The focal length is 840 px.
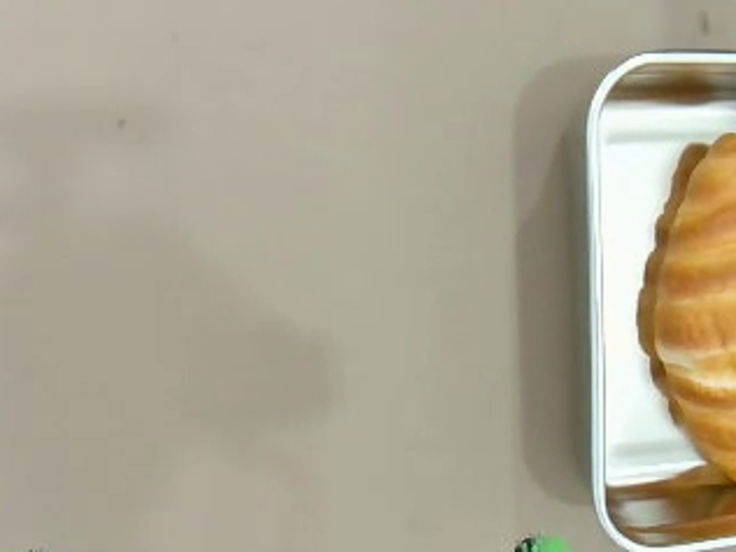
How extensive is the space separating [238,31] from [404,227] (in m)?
0.103

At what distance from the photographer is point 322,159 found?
0.335m

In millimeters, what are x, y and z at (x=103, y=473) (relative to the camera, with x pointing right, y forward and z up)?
(-113, 342, -84)

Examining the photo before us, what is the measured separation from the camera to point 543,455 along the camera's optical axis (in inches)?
13.87

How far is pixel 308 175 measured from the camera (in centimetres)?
33.5

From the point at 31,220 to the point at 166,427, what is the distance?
103 millimetres

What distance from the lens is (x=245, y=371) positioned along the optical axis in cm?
34.1

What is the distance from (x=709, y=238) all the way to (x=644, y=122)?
2.25 inches

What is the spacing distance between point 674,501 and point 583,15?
0.690 feet

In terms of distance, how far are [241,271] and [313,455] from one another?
0.082 m

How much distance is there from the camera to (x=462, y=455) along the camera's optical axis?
13.78 inches

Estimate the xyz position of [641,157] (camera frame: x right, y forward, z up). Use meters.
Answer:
(0.114, 0.340, 0.051)

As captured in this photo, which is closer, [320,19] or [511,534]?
[320,19]

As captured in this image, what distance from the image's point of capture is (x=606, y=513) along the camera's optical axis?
324 millimetres

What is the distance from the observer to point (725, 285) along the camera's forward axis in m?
0.311

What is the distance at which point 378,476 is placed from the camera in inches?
13.74

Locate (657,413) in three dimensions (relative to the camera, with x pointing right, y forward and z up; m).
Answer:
(0.127, 0.350, -0.058)

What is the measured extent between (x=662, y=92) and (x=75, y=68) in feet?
0.784

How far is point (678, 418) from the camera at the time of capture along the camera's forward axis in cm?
33.9
